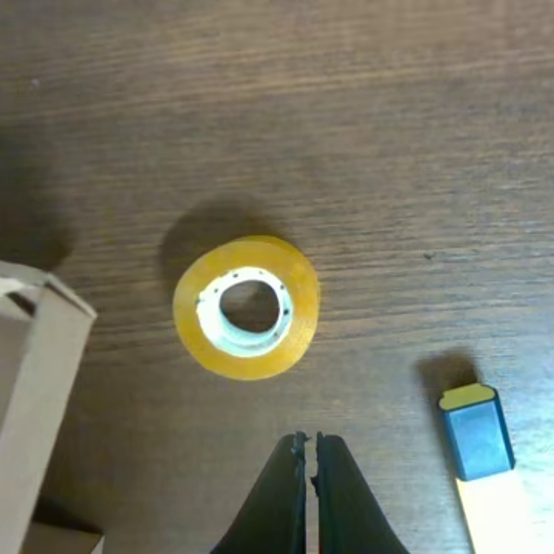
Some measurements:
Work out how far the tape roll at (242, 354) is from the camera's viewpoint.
19.3 centimetres
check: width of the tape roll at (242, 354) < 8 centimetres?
yes
